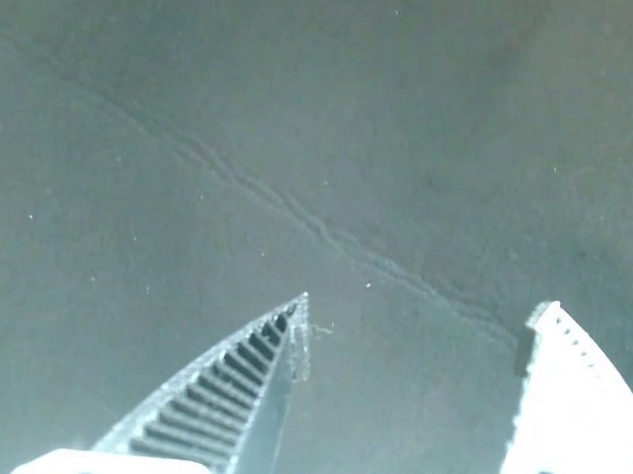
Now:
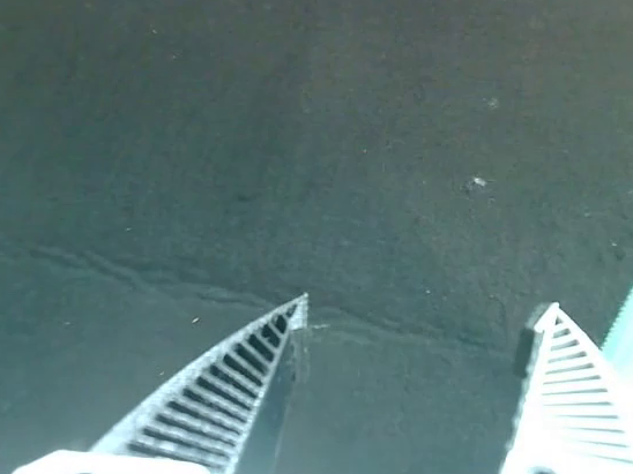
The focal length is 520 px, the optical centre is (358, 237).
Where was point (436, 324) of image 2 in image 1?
hidden
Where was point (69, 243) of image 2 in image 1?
[274, 181]
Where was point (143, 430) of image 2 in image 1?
on the gripper
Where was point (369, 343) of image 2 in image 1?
[508, 351]
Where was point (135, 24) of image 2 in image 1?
out of view
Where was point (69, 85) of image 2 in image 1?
[294, 16]
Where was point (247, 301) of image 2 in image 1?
[414, 282]
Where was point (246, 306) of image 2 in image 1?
[411, 286]
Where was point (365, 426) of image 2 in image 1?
[486, 417]
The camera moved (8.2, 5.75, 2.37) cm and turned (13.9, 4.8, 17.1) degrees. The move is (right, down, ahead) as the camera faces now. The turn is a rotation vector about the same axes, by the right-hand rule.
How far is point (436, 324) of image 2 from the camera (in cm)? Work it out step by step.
In image 1: hidden, so can't triangulate
Depth ≈ 26.3 cm
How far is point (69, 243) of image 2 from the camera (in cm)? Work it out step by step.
In image 1: (274, 181)
Lens distortion: small
Without the rotation = (274, 181) rotated by (-13.9, -4.8, -17.1) degrees = (234, 341)
Disparity in x = 234 − 69 = 165 px
Pixels from centre = 234 − 358 = -124 px
Depth = (focal length × move right − pixels from centre × move ahead) / disparity = (520 × 8.2 − (-124) × 2.37) / 165 = (4264 − (-293.88)) / 165 = 4557.88 / 165 = 27.6 cm
